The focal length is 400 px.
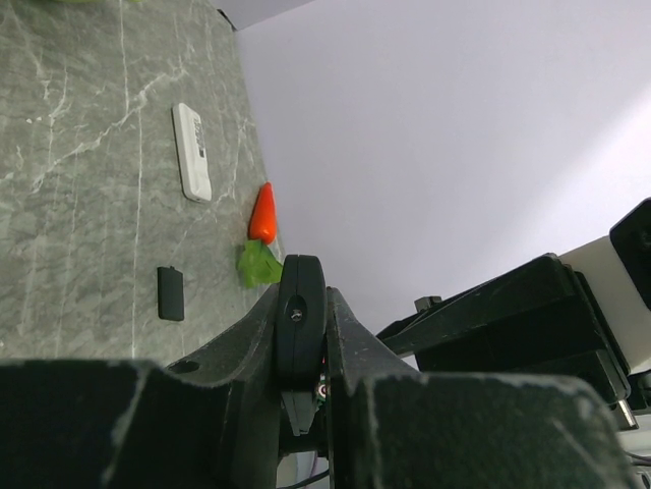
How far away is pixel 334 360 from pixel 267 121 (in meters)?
0.842

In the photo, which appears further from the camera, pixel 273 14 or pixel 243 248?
pixel 273 14

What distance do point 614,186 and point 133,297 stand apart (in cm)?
80.3

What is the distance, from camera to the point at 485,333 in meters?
0.203

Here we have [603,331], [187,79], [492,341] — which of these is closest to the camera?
[603,331]

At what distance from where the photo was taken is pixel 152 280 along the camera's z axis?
0.416 meters

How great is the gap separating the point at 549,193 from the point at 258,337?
31.15 inches

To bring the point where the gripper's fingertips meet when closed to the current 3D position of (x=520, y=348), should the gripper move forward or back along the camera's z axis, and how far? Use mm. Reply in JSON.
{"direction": "forward", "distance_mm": 41}

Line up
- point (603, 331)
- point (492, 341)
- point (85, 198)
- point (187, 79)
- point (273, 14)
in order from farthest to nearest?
1. point (273, 14)
2. point (187, 79)
3. point (85, 198)
4. point (492, 341)
5. point (603, 331)

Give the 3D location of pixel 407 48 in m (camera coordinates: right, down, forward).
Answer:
(0.165, -0.395, 0.787)

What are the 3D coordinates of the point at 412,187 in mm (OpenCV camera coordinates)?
(177, -118, 798)

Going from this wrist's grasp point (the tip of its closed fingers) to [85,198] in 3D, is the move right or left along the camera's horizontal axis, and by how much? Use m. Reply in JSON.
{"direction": "left", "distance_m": 0.209}

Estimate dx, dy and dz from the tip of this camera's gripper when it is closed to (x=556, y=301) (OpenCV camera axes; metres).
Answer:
(0.110, 0.006, 0.027)

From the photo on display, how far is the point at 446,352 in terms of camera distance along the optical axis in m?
0.219

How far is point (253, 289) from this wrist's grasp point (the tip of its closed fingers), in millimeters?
511

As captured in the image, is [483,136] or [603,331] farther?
[483,136]

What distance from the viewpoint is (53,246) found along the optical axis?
31.4 centimetres

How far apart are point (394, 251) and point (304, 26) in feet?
1.660

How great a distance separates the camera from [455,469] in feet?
0.097

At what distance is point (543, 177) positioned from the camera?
2.433 feet

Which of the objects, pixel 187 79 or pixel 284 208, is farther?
pixel 284 208

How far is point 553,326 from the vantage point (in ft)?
0.593

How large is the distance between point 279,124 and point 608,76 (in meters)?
0.627

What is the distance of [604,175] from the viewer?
718 millimetres

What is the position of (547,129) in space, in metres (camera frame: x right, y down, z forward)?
(0.416, -0.218, 0.735)

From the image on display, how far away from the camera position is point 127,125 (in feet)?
1.429

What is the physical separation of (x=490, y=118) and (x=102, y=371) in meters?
0.838
